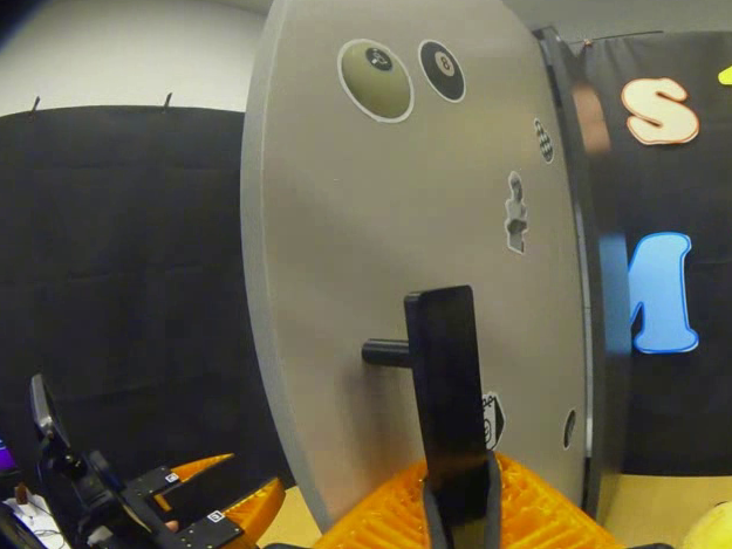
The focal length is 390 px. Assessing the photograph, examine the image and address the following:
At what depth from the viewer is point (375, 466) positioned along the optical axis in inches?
4.77

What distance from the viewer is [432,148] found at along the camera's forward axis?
16.5 centimetres

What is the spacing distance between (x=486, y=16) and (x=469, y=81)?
125mm

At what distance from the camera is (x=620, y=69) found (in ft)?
2.218

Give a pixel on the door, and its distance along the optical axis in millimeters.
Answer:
[408,256], 147 millimeters

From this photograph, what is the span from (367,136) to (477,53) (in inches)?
6.10

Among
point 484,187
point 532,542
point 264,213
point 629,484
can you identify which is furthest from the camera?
point 629,484

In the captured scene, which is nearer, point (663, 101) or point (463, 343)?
point (463, 343)

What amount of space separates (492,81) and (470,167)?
102 millimetres

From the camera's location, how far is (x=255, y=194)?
10.8 centimetres

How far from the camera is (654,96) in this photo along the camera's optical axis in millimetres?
612

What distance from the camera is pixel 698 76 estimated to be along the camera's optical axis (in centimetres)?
52.0

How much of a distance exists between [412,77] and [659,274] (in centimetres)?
73.9

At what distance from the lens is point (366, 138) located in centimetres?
13.6

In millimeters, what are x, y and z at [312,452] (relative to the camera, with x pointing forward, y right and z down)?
(106, -21, 62)

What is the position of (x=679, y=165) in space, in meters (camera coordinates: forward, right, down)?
(0.574, 0.660, -0.299)

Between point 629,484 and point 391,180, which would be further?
point 629,484

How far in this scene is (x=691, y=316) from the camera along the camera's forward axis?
1.801ft
